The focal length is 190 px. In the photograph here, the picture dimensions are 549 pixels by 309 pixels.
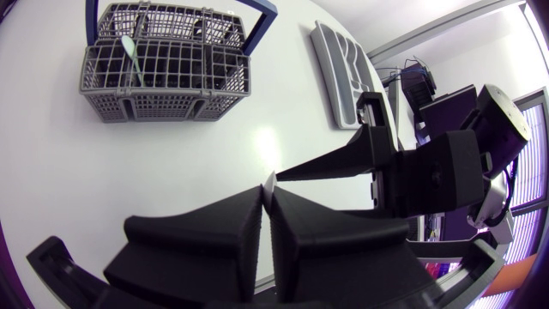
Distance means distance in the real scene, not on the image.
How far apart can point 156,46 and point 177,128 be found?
0.146 meters

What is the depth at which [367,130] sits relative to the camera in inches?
4.88

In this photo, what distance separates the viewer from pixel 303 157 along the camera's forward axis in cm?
43.3

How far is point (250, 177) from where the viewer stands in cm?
35.3

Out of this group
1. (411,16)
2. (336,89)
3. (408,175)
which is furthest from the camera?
(411,16)

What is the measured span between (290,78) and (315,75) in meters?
0.107

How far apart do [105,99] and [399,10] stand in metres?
1.269

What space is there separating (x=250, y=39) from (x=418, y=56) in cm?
162.5

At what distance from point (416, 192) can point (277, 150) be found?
0.312m

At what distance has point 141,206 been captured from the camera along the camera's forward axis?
0.240 m

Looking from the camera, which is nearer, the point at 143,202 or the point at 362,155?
the point at 362,155

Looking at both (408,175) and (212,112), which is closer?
(408,175)

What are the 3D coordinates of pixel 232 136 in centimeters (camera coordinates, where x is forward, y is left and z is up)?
(35.1, 6.3, 0.7)

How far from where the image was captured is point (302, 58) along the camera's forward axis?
517mm

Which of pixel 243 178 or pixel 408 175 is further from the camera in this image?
pixel 243 178

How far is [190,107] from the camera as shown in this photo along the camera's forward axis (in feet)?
0.806

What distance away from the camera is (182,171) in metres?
0.290

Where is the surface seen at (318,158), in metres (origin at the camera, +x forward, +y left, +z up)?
(0.131, -0.036, -0.013)

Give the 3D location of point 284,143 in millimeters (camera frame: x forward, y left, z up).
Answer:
(412, -38, -8)

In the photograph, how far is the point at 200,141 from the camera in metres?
0.317

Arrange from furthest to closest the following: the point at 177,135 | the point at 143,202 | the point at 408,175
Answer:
the point at 177,135 → the point at 143,202 → the point at 408,175

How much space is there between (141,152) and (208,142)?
0.384 ft

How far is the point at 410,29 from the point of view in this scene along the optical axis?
0.854 meters
